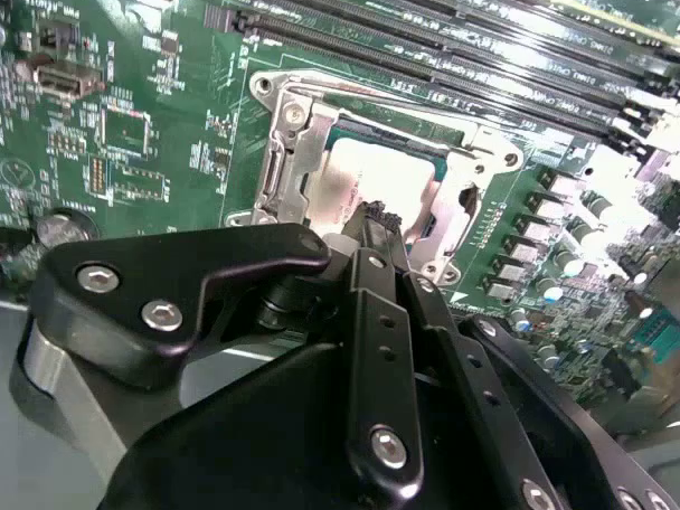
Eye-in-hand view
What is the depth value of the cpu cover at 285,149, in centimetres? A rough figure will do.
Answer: Its depth is about 16 centimetres.
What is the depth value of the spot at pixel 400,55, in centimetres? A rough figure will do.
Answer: Its depth is about 14 centimetres.
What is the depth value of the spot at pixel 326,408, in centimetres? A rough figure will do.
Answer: Its depth is about 8 centimetres.
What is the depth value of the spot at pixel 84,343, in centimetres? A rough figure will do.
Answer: Its depth is about 7 centimetres.
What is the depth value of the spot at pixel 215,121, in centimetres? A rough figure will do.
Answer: Its depth is about 16 centimetres.
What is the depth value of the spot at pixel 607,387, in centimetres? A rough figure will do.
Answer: Its depth is about 23 centimetres.
